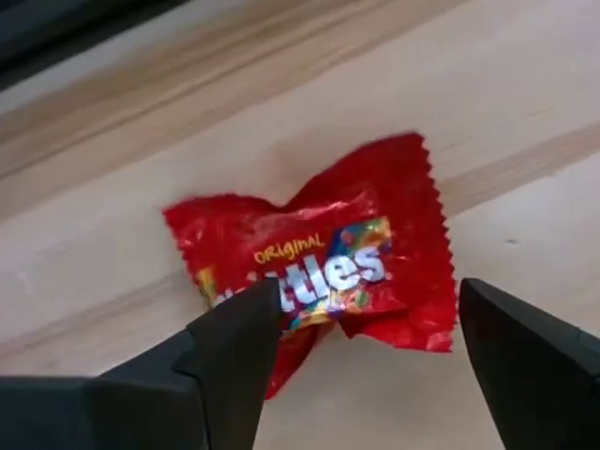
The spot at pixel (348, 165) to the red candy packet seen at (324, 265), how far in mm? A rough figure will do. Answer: 27 mm
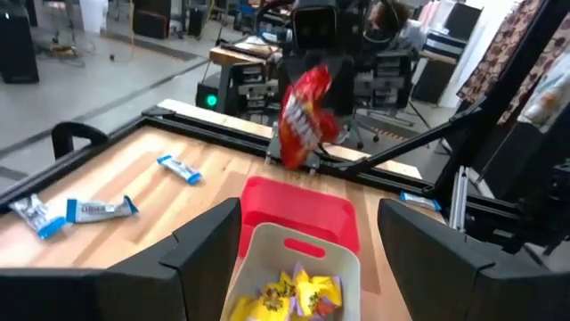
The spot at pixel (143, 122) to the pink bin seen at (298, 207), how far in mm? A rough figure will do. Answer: 440 mm
